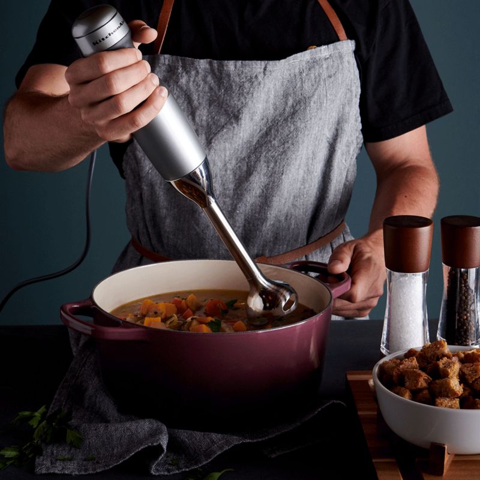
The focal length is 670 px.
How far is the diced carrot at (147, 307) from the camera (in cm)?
101.3
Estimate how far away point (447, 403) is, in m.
0.698
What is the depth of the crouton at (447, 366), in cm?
73.2
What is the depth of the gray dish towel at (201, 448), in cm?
79.8
